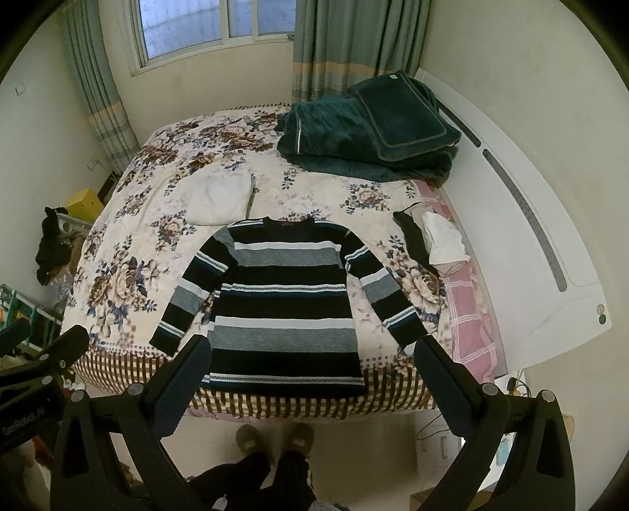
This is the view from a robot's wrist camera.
**Question:** Give me the range from the camera to the point at (232, 412).
A. 31.4 in
B. 9.5 in
C. 14.1 in
D. 21.1 in
**Answer:** D. 21.1 in

**Question:** What's the z-distance of the point at (157, 109) from the camera?
A. 24.1 in
B. 52.0 in
**Answer:** B. 52.0 in

**Question:** Kindly provide the distance between the point at (510, 282) and the point at (352, 287).
A. 23.2 in
B. 12.7 in
**Answer:** A. 23.2 in

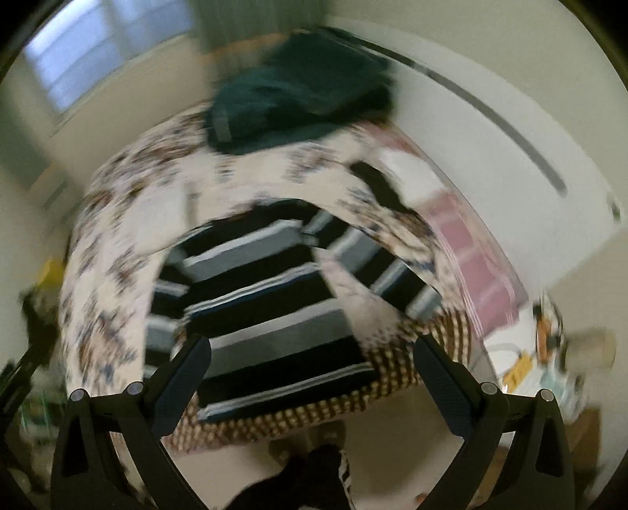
**Question:** Give me the range from the camera to the point at (214, 239).
A. 17.9 in
B. 25.6 in
**Answer:** B. 25.6 in

**Question:** What's the z-distance of the point at (486, 260) from the camera?
A. 21.5 in
B. 6.7 in
C. 12.0 in
**Answer:** A. 21.5 in

**Question:** Kindly provide the distance between the point at (259, 252) and the point at (405, 331).
A. 16.2 in
B. 10.0 in
C. 6.2 in
**Answer:** A. 16.2 in

